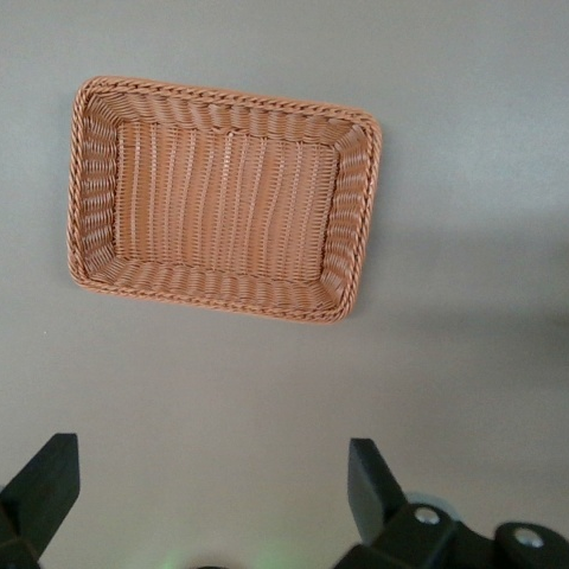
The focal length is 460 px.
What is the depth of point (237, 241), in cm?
57.6
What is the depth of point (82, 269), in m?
0.54
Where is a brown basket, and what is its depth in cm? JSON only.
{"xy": [228, 200], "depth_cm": 56.6}
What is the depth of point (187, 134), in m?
0.55
